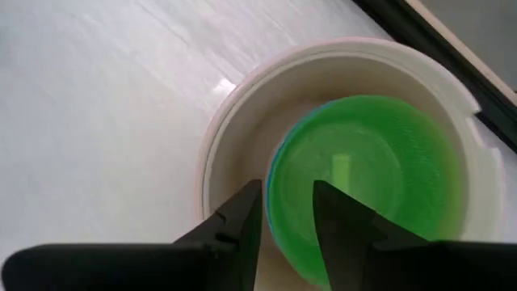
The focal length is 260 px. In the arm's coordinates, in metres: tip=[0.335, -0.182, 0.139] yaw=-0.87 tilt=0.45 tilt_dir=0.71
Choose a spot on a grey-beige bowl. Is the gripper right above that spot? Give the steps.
Grey-beige bowl: at (243, 137)
Going straight down, the gripper lands at: (270, 180)
Offset right in the image ≈ -0.023 m
Offset up in the image ≈ 0.032 m
Image right, in the arm's axes = (cos(yaw), sin(yaw)) = (cos(-0.87), sin(-0.87)) = (0.645, -0.764)
Image up, in the arm's axes = (-sin(yaw), cos(yaw)) = (0.764, 0.645)
Move = offset right × image right + offset up × image up = -0.023 × (0.645, -0.764) + 0.032 × (0.764, 0.645) = (0.010, 0.038) m
Goal = tip + move = (0.335, -0.182) + (0.010, 0.038) = (0.345, -0.144) m
Length of the move = √(0.010² + 0.038²) = 0.039 m
Lined up (within 0.02 m)? 0.039 ≥ 0.02, so no
